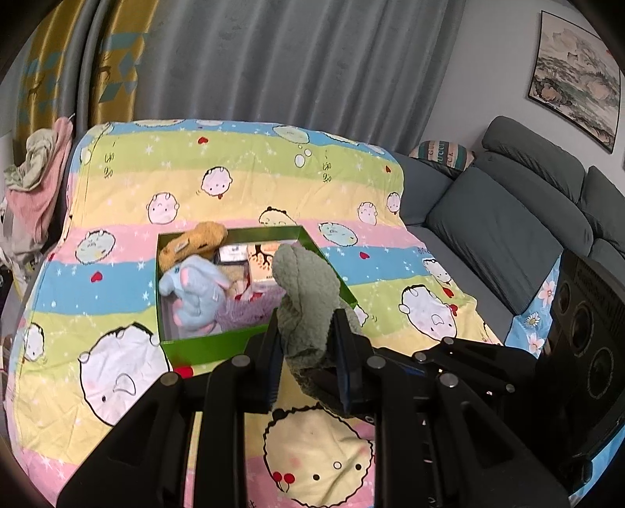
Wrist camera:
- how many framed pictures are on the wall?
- There is one framed picture on the wall.
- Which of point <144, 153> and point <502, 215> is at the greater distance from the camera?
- point <502, 215>
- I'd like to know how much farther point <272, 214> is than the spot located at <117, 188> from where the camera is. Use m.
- approximately 0.205m
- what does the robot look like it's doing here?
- It seems to be moving a gray-green cloth with its gripper, by a box of soft items.
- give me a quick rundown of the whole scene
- A black gripper is holding a gray-green cloth over a surface covered in a colorful striped fabric with cartoon characters. An open green box with plush toys and other items sits on the fabric. Behind it are gray curtains, with a dark gray sofa and a framed picture on the right.
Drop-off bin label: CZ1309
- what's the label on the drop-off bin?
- The drop-off bin label is CZ1309.
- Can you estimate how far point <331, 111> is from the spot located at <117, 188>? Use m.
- approximately 0.935m
